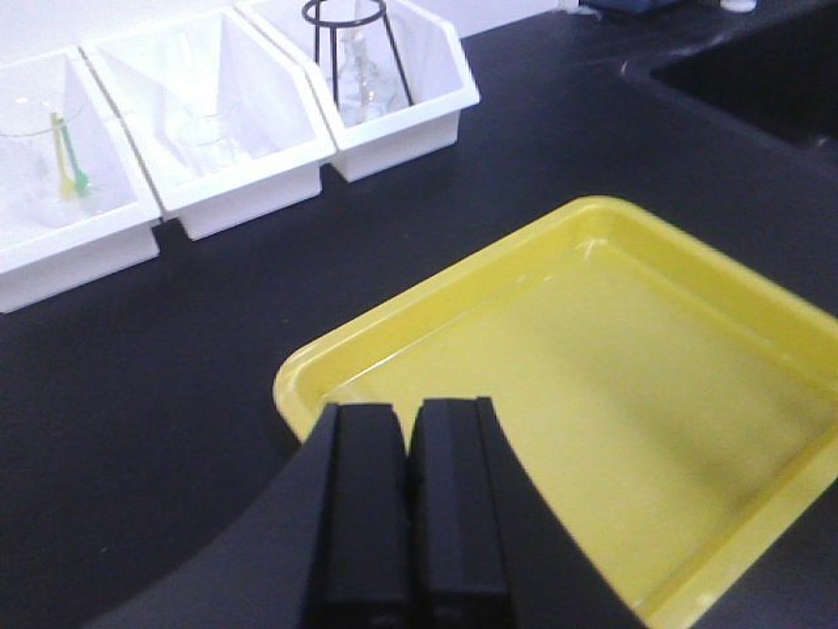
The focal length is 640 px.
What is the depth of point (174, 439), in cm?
42.4
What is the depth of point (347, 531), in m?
0.086
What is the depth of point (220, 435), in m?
0.424
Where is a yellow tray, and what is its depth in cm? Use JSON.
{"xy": [661, 383], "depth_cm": 43.6}
